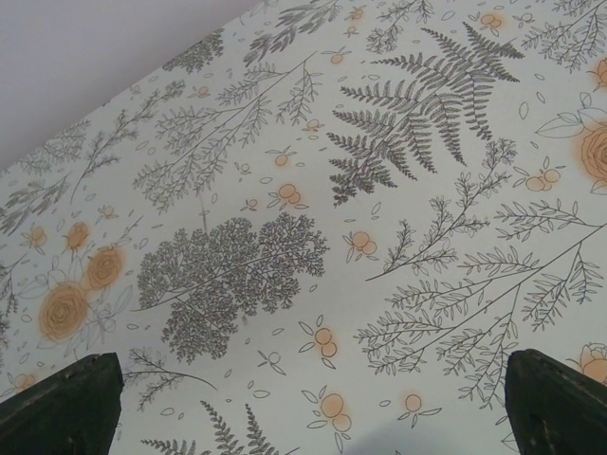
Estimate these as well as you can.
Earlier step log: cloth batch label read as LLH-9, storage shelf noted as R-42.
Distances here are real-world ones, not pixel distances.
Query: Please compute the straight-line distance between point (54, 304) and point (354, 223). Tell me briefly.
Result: Point (54, 304) and point (354, 223) sit about 21.8 cm from each other.
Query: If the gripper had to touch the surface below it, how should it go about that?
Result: Gently, without scratching or snagging it.
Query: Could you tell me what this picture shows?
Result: A pale surface printed with dark fern and leaf sprigs and orange flowers and berries, with two dark gripper fingers at the lower corners.
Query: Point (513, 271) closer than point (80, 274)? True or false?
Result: True.
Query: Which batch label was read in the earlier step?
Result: LLH-9
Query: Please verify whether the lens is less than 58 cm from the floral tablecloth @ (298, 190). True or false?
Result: True.
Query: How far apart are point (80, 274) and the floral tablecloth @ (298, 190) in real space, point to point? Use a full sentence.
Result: The segment joining point (80, 274) and the floral tablecloth @ (298, 190) has a length of 16.8 cm.
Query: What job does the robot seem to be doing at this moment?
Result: Unclear; no object is being held.
